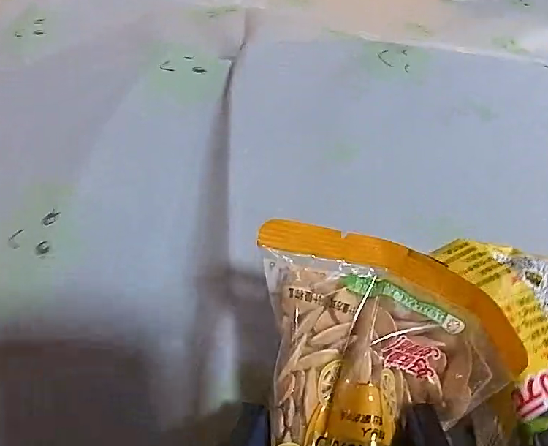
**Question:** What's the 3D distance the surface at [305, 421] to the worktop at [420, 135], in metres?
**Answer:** My estimate is 0.148 m.

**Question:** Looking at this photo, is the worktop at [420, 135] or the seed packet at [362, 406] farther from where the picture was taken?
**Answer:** The worktop sits farther back.

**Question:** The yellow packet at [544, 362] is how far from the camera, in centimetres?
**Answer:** The depth is 10.0 cm.

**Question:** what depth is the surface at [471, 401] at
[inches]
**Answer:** 3.7 in from the camera.

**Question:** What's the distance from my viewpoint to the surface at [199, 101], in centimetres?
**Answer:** The surface at [199, 101] sits about 21.7 cm away.

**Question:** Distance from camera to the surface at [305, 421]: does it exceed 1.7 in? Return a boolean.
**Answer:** true

